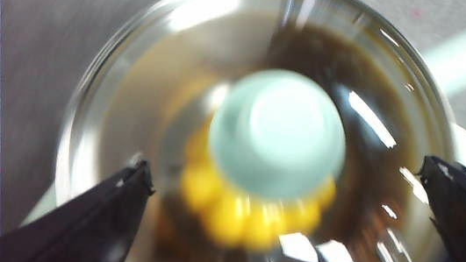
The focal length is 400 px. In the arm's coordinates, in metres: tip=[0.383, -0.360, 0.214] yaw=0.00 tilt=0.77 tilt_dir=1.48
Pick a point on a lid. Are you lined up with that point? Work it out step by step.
Lid: pixel (255, 129)
Going straight down, the gripper lands at: (289, 174)
Offset right in the image ≈ -0.012 m
Offset up in the image ≈ 0.013 m
Image right, in the arm's axes = (cos(yaw), sin(yaw)) = (cos(0.00), sin(0.00)) = (1.000, 0.000)
Image up, in the arm's axes = (-sin(yaw), cos(yaw)) = (0.000, 1.000)
Move = offset right × image right + offset up × image up = -0.012 × (1.000, 0.000) + 0.013 × (0.000, 1.000) = (-0.012, 0.013) m
Goal = tip + move = (0.383, -0.360) + (-0.012, 0.013) = (0.371, -0.347) m
Length of the move = √((-0.012)² + 0.013²) = 0.018 m
Lined up (within 0.02 m)? 0.018 < 0.02, so yes
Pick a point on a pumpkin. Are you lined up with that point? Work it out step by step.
Pumpkin: pixel (238, 208)
Going straight down, the gripper lands at: (289, 174)
Offset right in the image ≈ -0.018 m
Offset up in the image ≈ -0.007 m
Image right, in the arm's axes = (cos(yaw), sin(yaw)) = (cos(0.00), sin(0.00)) = (1.000, 0.000)
Image up, in the arm's axes = (-sin(yaw), cos(yaw)) = (0.000, 1.000)
Move = offset right × image right + offset up × image up = -0.018 × (1.000, 0.000) + (-0.007) × (0.000, 1.000) = (-0.018, -0.007) m
Goal = tip + move = (0.383, -0.360) + (-0.018, -0.007) = (0.365, -0.367) m
Length of the move = √((-0.018)² + (-0.007)²) = 0.019 m
Lined up (within 0.02 m)? 0.019 < 0.02, so yes
